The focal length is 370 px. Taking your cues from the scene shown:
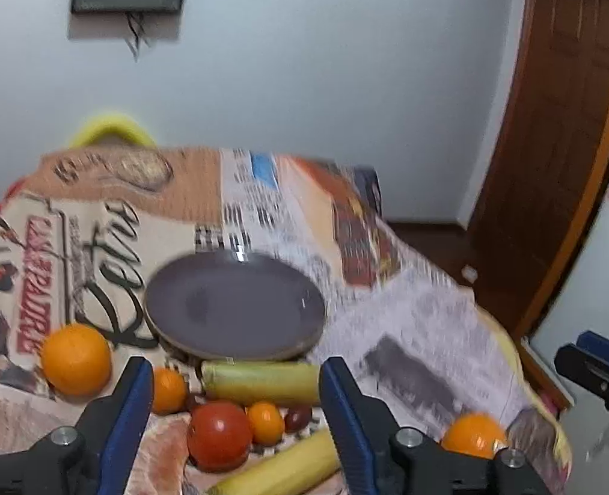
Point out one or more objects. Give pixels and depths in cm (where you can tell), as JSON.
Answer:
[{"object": "small dark fruit", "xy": [298, 417], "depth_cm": 28.1}, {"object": "newspaper-print cloth", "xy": [418, 316], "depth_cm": 45.5}, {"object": "empty purple plate", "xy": [235, 304], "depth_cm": 39.5}, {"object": "wooden door", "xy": [556, 82]}, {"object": "red tomato", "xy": [220, 435], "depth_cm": 22.3}]

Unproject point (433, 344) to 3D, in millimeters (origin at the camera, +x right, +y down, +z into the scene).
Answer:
(160, 114, 421)

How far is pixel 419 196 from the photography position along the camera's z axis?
2.129 meters

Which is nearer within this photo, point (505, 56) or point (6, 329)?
point (6, 329)

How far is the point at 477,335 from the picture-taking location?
1.510ft

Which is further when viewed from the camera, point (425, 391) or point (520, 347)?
point (520, 347)

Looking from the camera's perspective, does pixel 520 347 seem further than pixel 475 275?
No

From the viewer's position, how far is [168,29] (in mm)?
1122

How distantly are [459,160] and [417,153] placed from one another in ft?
1.245

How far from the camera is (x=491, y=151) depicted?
208.2 cm

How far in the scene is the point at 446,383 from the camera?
368 millimetres

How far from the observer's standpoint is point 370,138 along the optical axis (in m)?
1.762

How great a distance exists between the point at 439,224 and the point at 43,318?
7.718 feet

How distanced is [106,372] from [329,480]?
0.202 m

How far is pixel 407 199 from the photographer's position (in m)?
2.095

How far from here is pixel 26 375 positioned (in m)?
0.235

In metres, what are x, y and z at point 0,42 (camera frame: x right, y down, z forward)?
(-1.025, -0.775, 0.829)
